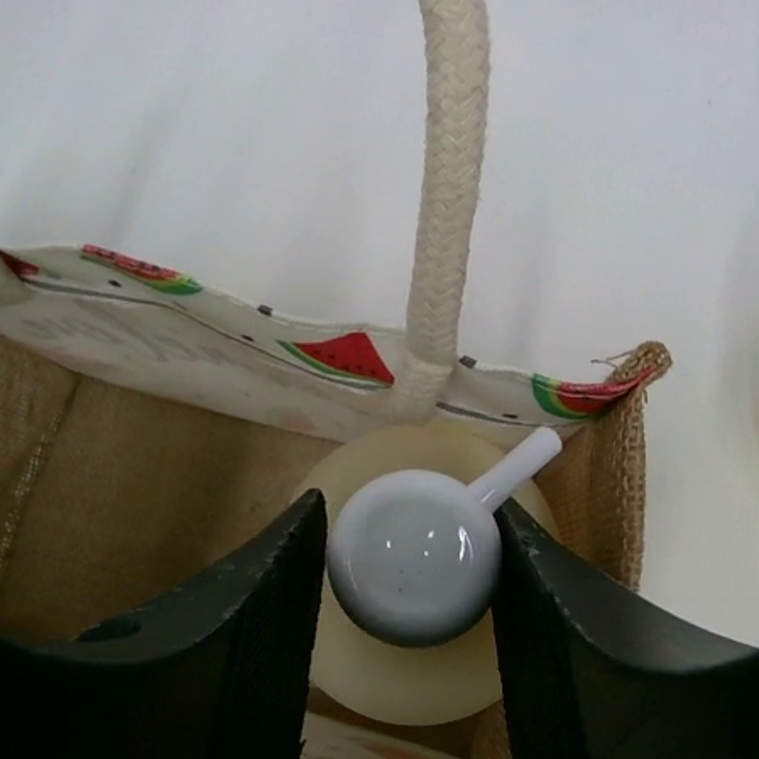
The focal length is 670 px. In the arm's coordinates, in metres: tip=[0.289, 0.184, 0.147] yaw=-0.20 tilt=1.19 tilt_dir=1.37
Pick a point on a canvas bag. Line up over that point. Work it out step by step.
Canvas bag: at (58, 491)
Spot straight below the gripper: (404, 501)
Offset right in the image: about -0.149 m
Offset up in the image: about 0.027 m
Image right, in the arm's axes = (cos(yaw), sin(yaw)) = (cos(-0.20), sin(-0.20)) = (0.980, -0.199)
Image up, in the arm's axes = (-sin(yaw), cos(yaw)) = (0.199, 0.980)
Move = offset right * image right + offset up * image up = -0.149 * (0.980, -0.199) + 0.027 * (0.199, 0.980) = (-0.141, 0.056) m
Target = tip + move = (0.289, 0.184) + (-0.141, 0.056) = (0.148, 0.240) m
Length of the move = sqrt((-0.141)^2 + 0.056^2) = 0.152 m
Lined up before moving (within 0.02 m)? 0.152 >= 0.02, so no
